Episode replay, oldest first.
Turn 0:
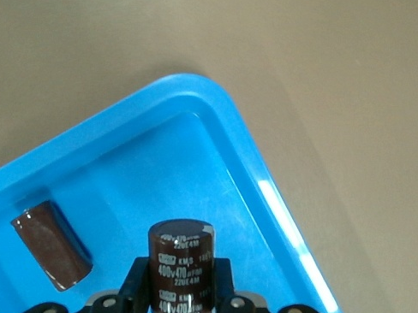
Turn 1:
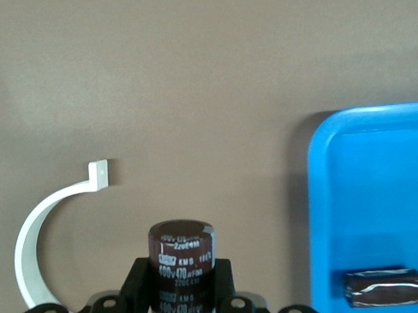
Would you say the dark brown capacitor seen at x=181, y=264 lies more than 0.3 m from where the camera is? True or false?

false

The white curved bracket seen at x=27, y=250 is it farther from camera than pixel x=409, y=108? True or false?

true

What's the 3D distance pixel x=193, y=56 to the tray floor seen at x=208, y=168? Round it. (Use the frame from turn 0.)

roughly 0.08 m

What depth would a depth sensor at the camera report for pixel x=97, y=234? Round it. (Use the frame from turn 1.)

roughly 0.32 m

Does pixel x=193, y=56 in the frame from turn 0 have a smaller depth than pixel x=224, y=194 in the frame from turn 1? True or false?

true

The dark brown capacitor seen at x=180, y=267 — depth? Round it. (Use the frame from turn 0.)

roughly 0.14 m

